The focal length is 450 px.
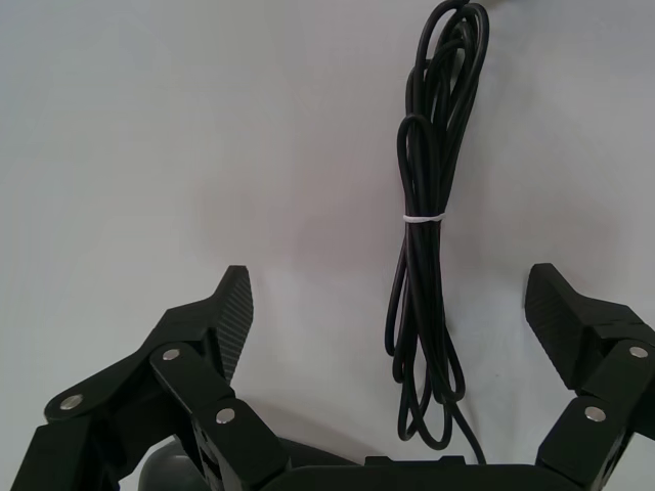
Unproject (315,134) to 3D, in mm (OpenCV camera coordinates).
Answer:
(-4, -41, 164)

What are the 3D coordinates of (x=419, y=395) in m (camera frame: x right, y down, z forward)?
(0.037, 0.060, 0.174)

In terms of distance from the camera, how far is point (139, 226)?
0.629 ft

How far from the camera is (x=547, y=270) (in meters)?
0.140

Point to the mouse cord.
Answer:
(425, 219)

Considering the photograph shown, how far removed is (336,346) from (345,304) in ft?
0.060

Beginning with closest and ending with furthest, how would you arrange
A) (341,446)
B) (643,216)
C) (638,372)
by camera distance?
(638,372), (643,216), (341,446)

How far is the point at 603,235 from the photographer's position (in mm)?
144

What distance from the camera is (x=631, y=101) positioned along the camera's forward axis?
0.135 metres

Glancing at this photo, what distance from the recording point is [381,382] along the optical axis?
0.176 metres

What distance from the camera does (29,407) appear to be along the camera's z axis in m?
0.230

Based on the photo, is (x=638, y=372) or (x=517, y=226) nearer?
(x=638, y=372)

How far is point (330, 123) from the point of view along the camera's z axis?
0.162 meters

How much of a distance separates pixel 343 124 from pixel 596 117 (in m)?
0.084

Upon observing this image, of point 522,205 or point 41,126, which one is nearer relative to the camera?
point 522,205

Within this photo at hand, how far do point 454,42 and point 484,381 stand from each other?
12.0cm

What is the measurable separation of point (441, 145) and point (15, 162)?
182 millimetres

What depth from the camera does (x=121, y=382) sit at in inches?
4.02
